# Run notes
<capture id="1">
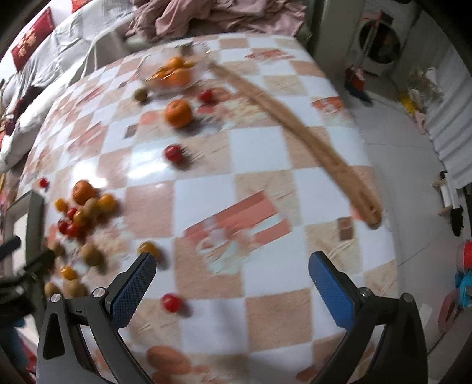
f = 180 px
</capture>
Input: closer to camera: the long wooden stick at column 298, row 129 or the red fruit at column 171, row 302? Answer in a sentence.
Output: For the long wooden stick at column 298, row 129 versus the red fruit at column 171, row 302, closer to the camera is the red fruit.
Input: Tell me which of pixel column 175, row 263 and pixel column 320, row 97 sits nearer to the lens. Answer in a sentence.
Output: Pixel column 175, row 263 and pixel column 320, row 97 differ in depth, and the closer of them is pixel column 175, row 263.
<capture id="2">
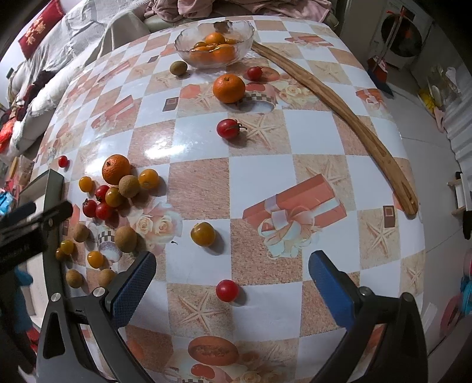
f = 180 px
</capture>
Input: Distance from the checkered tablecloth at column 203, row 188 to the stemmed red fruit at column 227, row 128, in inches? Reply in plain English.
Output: Straight-line distance, the stemmed red fruit at column 227, row 128 to the checkered tablecloth at column 203, row 188: 2.6in.
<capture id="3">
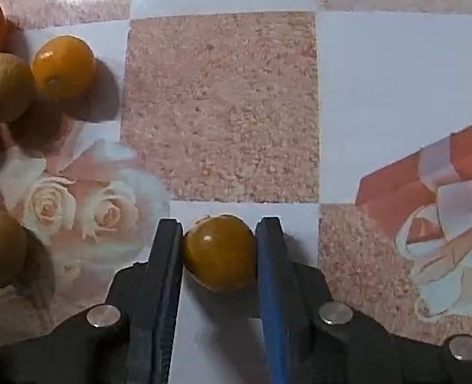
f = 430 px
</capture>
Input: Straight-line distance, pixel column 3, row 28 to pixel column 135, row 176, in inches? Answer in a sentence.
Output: The straight-line distance between pixel column 3, row 28 and pixel column 135, row 176 is 3.0in.
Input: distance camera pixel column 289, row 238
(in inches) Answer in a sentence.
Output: The distance between the lens and pixel column 289, row 238 is 5.2in.
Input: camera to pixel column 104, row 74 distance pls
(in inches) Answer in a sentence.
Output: Pixel column 104, row 74 lies at roughly 5.6in from the camera.
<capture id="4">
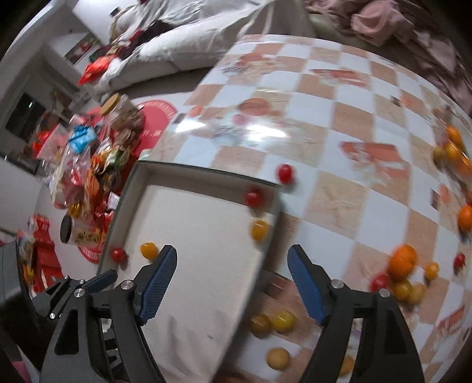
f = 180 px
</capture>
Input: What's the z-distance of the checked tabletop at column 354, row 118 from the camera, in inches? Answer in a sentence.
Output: The distance from the camera to the checked tabletop at column 354, row 118 is 7.6in.
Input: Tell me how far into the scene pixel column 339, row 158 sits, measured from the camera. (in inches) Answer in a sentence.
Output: Pixel column 339, row 158 sits 7.3in from the camera.
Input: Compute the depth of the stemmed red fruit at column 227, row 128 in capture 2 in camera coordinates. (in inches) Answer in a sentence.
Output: The stemmed red fruit at column 227, row 128 in capture 2 sits 6.8in from the camera.
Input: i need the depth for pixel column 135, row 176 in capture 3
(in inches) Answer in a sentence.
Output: From the lens, pixel column 135, row 176 in capture 3 is about 5.5in away.
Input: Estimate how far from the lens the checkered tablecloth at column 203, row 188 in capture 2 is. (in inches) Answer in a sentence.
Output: The photo places the checkered tablecloth at column 203, row 188 in capture 2 at a depth of 7.0in.
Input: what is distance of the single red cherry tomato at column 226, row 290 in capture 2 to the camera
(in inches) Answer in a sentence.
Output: The scene depth at the single red cherry tomato at column 226, row 290 in capture 2 is 5.5in.
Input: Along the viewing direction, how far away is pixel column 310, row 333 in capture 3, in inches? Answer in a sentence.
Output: Looking through the camera, pixel column 310, row 333 in capture 3 is about 3.1in away.
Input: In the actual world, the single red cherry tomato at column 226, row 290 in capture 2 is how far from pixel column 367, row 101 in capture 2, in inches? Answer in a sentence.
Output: Measured in 3D, the distance from the single red cherry tomato at column 226, row 290 in capture 2 to pixel column 367, row 101 in capture 2 is 12.1in.
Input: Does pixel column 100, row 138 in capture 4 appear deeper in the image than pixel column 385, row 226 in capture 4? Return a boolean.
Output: True
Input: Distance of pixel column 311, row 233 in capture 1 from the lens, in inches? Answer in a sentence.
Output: By my estimate, pixel column 311, row 233 in capture 1 is 6.6in from the camera.
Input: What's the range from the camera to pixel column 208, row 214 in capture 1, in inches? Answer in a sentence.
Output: Pixel column 208, row 214 in capture 1 sits 7.1in from the camera.
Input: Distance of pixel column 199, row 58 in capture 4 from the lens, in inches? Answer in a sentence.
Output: By my estimate, pixel column 199, row 58 in capture 4 is 35.2in from the camera.
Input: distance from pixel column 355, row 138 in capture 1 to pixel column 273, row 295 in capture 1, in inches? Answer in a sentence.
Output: The Euclidean distance from pixel column 355, row 138 in capture 1 to pixel column 273, row 295 in capture 1 measures 9.0in.
